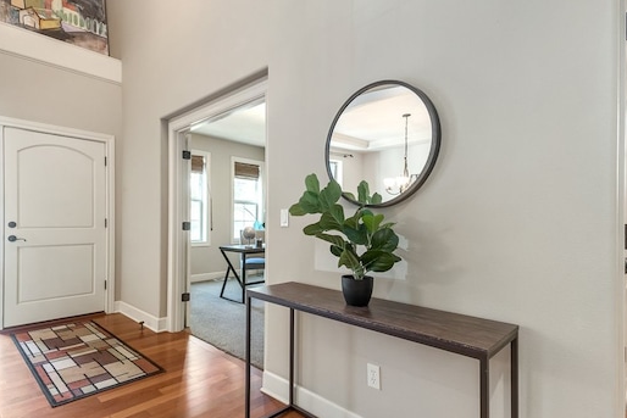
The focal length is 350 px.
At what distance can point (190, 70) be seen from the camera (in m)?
2.90

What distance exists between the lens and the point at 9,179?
3.15 metres

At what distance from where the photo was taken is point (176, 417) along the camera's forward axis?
186 centimetres

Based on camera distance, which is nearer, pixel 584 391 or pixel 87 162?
pixel 584 391

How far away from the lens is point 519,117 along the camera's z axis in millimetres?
1351

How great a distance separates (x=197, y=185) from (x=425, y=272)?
17.0 ft

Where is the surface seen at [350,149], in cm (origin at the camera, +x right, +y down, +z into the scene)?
(19, -31, 184)

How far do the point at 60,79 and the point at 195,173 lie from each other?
2593mm

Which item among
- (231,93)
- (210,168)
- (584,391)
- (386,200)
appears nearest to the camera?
(584,391)

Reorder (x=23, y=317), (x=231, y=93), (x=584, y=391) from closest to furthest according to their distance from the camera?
(x=584, y=391), (x=231, y=93), (x=23, y=317)

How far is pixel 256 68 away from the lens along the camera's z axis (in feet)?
7.65

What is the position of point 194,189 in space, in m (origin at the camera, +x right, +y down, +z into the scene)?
(-2.12, -0.34, 5.98)

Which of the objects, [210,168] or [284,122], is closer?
[284,122]

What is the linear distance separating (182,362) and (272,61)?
228 cm

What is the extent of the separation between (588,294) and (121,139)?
4.30m

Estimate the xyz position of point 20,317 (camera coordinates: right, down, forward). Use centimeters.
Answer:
(-291, 108, 318)

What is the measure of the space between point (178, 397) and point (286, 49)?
2.27m

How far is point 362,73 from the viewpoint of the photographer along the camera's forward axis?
5.91 feet

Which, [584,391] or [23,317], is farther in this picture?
[23,317]

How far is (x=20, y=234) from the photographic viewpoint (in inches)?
126

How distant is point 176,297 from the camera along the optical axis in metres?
3.21

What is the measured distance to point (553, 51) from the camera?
129 cm

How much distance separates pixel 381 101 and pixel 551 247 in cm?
95
